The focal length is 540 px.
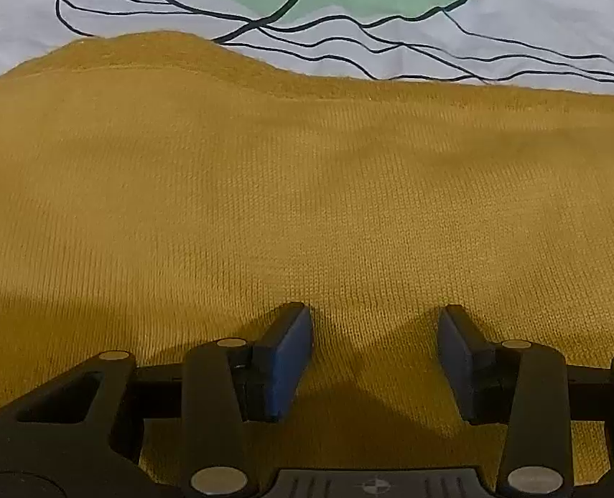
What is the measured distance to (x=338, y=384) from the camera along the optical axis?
129 mm

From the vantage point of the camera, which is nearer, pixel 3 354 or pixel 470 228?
pixel 3 354

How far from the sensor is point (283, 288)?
0.461 feet

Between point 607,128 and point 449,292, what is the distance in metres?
0.110

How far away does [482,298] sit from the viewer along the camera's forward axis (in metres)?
0.141

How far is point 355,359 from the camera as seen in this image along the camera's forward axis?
5.20 inches

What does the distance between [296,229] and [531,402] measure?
0.287 feet

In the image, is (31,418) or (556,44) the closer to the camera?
(31,418)

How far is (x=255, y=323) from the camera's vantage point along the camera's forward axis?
13.5cm

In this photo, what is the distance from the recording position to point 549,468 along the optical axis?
62 millimetres

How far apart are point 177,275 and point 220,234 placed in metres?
0.018

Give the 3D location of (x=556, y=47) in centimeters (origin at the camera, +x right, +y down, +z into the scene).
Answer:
(12.5, -10.2, 23.5)

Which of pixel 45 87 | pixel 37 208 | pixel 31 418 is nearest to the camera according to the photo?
pixel 31 418

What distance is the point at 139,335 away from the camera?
0.130 m

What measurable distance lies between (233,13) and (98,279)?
165 mm

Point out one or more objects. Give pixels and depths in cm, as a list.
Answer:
- mustard knit garment (367,211): 15.6 cm

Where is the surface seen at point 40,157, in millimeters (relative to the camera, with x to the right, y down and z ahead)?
(-90, -28, 161)

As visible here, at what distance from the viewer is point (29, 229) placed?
0.474 feet
